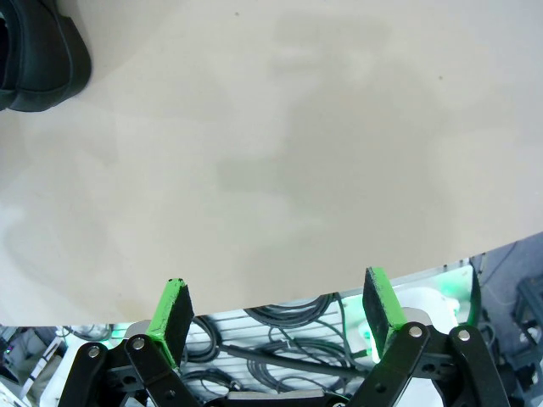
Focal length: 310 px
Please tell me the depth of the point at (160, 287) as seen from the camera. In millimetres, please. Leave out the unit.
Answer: 342
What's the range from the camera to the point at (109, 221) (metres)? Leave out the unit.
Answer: 0.306
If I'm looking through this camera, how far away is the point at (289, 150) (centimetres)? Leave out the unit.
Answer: 24.5
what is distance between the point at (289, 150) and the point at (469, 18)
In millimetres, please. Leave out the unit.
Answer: 189
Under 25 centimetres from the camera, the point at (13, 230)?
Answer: No.
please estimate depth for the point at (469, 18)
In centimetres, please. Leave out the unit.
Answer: 16.9
